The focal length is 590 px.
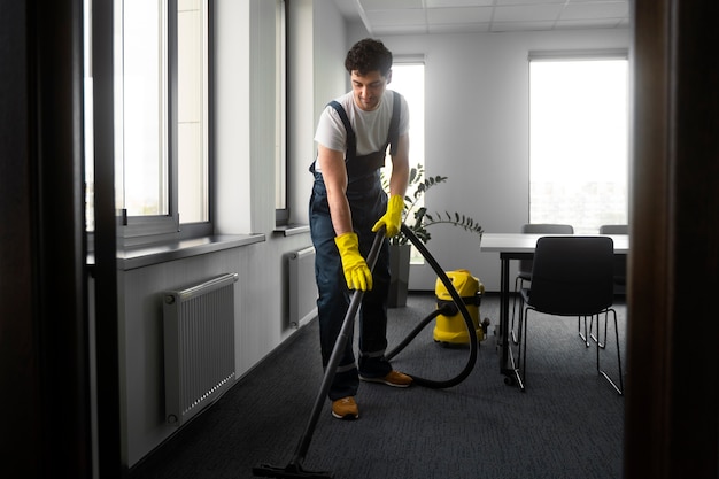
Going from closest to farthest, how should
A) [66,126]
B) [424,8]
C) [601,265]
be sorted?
[66,126] < [601,265] < [424,8]

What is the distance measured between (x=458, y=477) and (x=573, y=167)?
3849 millimetres

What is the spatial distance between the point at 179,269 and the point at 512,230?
351 cm

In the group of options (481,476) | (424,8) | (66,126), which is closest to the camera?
(66,126)

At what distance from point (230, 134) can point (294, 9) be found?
1.51 metres

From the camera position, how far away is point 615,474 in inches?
63.7

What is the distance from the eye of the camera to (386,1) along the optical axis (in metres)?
4.19

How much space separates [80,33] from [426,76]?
4.46 m

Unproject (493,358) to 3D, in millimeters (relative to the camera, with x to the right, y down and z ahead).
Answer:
(660, 589, 2918)

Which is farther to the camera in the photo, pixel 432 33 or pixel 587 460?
pixel 432 33

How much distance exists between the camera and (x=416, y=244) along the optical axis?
217 cm

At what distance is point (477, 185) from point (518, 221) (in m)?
0.45

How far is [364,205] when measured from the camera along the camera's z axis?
230cm

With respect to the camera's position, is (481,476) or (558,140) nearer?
(481,476)

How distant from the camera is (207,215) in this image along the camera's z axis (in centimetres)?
257

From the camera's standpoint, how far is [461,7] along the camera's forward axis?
4371 millimetres

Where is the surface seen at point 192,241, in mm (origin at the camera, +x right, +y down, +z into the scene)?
(-622, 9, 2203)

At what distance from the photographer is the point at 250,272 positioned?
2.61 meters

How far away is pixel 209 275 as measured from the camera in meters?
2.17

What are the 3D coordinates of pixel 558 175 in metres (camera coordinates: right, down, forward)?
(1.66, -0.54, 4.93)

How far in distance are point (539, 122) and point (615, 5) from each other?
3.40ft

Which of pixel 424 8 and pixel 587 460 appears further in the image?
pixel 424 8

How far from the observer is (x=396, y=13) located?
4477 millimetres
